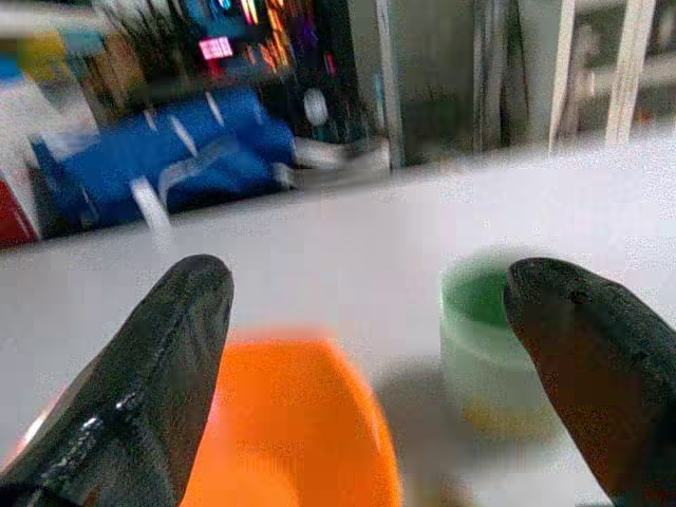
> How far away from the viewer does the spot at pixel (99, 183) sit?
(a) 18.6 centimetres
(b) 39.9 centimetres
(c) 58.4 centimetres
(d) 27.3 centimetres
(c) 58.4 centimetres
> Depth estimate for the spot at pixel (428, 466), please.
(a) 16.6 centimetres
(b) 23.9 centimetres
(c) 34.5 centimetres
(b) 23.9 centimetres
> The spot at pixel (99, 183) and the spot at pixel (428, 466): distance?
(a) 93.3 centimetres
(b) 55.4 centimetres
(b) 55.4 centimetres
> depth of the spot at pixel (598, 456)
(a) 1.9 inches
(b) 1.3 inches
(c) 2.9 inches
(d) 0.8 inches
(c) 2.9 inches
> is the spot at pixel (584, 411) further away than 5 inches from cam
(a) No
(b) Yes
(a) No
